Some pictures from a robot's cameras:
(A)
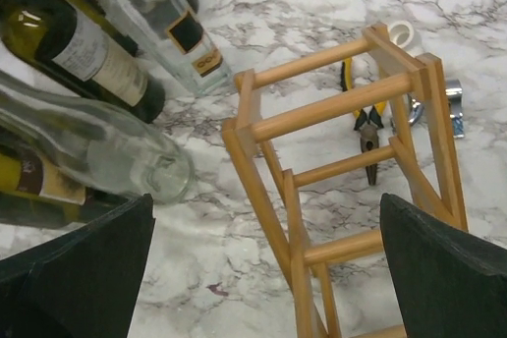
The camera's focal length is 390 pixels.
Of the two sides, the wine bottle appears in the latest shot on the left.
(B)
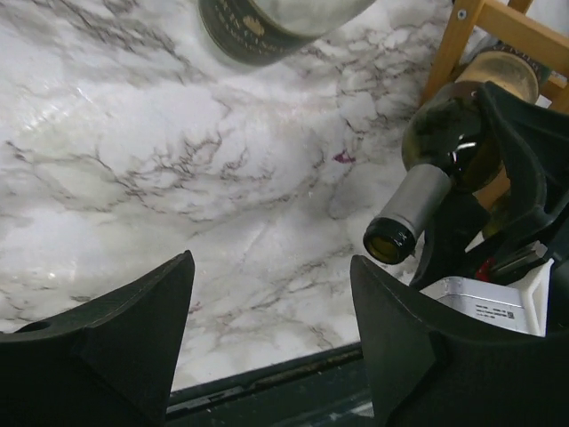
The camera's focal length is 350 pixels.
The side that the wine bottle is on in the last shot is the right.
